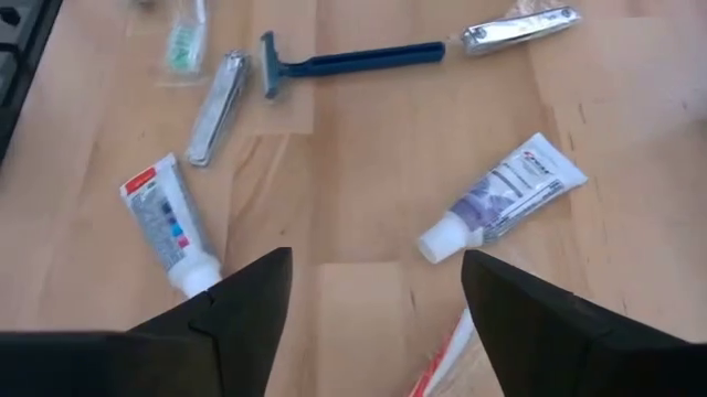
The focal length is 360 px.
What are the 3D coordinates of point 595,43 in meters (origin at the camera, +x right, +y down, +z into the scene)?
(0.158, -0.101, 0.227)

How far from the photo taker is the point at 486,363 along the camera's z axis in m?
0.17

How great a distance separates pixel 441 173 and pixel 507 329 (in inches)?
5.09

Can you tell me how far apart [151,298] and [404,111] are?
0.17 meters

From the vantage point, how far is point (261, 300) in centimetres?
8.0

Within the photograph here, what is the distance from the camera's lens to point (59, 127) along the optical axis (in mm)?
228

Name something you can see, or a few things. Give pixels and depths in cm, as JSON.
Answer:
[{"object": "toothpaste tube", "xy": [508, 199], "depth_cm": 17.5}]

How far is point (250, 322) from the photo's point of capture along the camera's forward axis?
75 millimetres

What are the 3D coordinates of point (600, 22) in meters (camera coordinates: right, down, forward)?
(0.165, -0.117, 0.233)

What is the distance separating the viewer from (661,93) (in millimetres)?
211

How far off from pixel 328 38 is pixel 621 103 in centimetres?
18.6

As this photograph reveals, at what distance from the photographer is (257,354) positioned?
0.08m

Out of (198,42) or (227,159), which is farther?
(198,42)

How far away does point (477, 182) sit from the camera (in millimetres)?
182

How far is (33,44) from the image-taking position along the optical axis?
10.02 inches

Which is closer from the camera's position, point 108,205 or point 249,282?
point 249,282

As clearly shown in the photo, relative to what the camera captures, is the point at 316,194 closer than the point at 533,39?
Yes

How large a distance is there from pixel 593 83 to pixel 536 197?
0.10 meters
